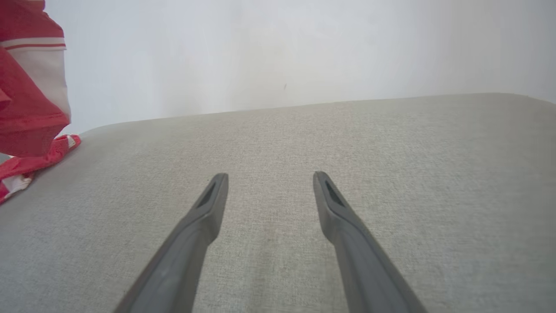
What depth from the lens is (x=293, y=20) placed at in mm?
496

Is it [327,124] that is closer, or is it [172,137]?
[327,124]

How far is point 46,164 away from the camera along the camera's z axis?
0.365 metres

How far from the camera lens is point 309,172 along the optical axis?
24.1 cm

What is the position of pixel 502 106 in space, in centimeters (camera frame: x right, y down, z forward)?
(35.1, -10.2, 31.7)

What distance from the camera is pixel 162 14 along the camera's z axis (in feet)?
1.751

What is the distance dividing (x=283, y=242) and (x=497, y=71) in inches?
26.28

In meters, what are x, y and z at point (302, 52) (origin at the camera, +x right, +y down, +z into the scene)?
(0.059, -0.301, 0.533)

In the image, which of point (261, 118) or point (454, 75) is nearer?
point (261, 118)

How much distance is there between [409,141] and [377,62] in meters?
0.353

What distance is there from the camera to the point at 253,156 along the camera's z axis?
283mm

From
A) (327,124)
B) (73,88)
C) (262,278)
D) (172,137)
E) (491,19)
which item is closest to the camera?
(262,278)

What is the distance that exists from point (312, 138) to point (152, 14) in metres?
0.576

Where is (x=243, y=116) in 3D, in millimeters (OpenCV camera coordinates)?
(-69, -110, 417)

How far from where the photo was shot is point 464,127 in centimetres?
27.4

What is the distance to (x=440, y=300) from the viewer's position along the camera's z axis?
0.136 metres

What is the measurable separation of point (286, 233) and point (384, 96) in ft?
1.722

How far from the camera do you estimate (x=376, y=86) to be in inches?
21.63

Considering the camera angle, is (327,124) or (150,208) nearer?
(150,208)

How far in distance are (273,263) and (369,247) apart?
4.70 inches

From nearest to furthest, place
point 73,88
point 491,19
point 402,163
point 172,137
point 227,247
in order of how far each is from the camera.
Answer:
point 227,247
point 402,163
point 172,137
point 491,19
point 73,88

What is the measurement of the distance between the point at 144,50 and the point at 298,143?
0.596 m

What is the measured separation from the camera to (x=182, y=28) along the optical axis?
21.46 inches
